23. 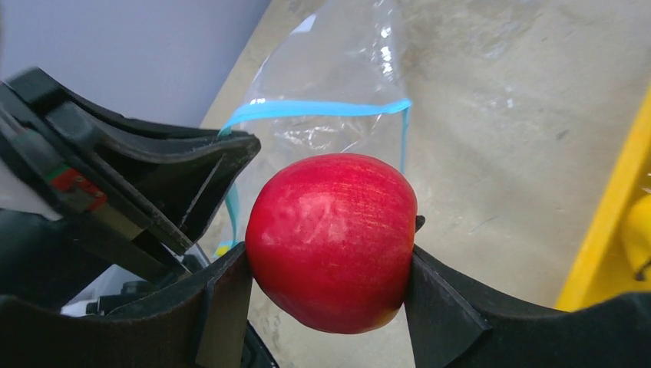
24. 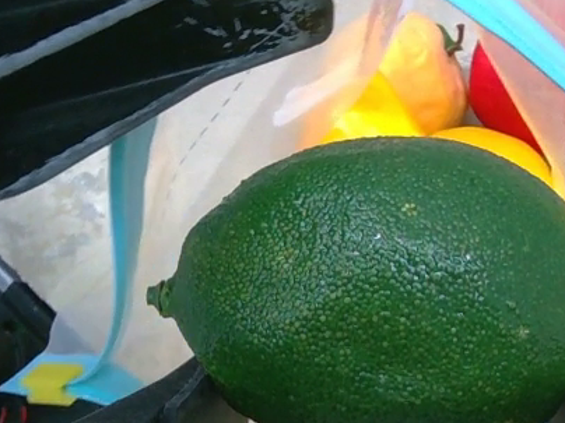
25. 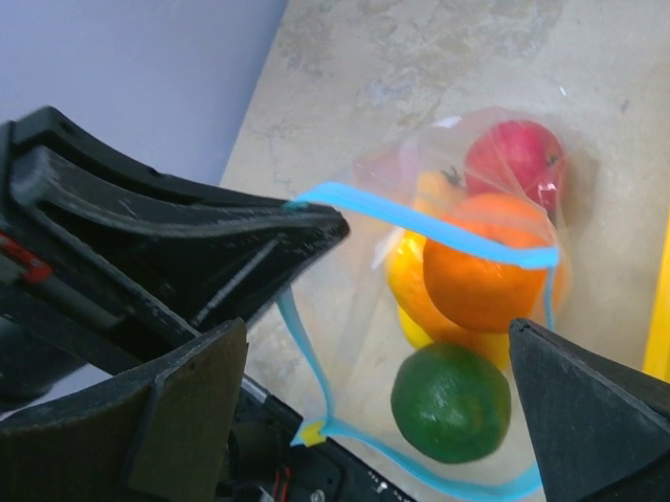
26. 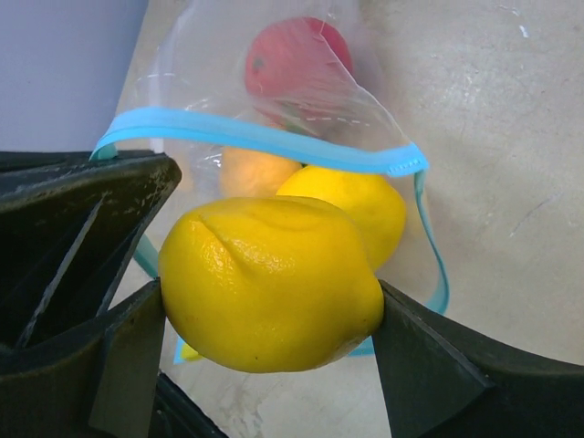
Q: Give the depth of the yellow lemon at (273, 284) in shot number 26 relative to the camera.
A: Roughly 11.3 centimeters.
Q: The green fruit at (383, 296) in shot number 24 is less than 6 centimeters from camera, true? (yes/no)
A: no
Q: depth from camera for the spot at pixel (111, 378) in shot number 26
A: It's roughly 8.9 centimeters from the lens.
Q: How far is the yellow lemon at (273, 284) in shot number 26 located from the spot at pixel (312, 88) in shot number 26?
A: That's roughly 21.0 centimeters.
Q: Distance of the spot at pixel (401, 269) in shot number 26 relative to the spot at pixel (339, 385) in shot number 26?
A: Roughly 10.1 centimeters in a straight line.
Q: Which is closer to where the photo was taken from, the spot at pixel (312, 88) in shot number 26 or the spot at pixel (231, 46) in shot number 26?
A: The spot at pixel (312, 88) in shot number 26.
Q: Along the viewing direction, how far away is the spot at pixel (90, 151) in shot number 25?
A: The camera is 16.3 centimeters from the spot at pixel (90, 151) in shot number 25.
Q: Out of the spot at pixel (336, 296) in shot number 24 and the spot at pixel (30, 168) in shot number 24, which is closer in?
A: The spot at pixel (336, 296) in shot number 24, by the look of it.
